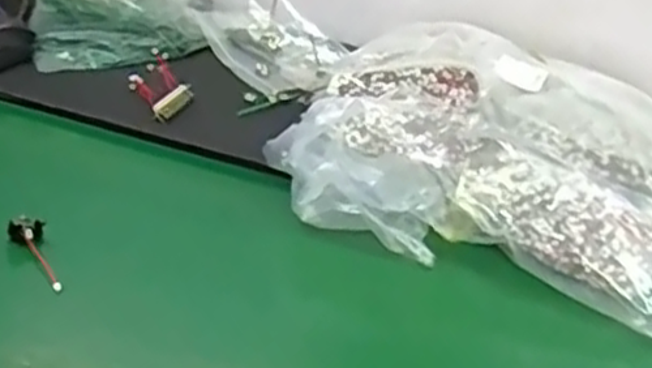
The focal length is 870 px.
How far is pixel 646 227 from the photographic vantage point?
25.23 inches

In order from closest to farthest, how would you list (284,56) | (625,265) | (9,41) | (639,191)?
(625,265) → (639,191) → (9,41) → (284,56)

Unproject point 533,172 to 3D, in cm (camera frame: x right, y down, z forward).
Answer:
(15.7, -0.9, 66.6)

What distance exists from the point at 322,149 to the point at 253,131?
161 mm

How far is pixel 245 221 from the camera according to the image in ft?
2.130

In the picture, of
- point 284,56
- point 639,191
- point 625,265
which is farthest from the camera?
point 284,56

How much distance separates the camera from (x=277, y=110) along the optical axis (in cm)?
80.4

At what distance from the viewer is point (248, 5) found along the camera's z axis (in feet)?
3.193

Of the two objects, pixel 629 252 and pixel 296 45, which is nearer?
pixel 629 252

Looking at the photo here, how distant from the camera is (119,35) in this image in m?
0.845

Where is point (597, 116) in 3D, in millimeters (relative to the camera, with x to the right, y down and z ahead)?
(224, -56, 727)

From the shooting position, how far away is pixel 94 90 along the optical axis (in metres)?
0.809

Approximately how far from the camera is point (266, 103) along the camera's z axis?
0.814m

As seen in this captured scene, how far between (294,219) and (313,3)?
405mm

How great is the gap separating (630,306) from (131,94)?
46.8 cm

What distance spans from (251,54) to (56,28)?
0.203 m

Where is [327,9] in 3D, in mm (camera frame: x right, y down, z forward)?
(2, -198, 978)

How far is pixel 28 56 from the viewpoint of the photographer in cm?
79.1

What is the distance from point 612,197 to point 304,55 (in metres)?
0.382

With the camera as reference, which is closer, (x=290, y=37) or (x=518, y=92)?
(x=518, y=92)

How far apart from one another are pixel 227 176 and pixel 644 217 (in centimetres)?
31.2

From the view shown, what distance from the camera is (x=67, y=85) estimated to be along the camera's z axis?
80.8cm

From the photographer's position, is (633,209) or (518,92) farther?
(518,92)
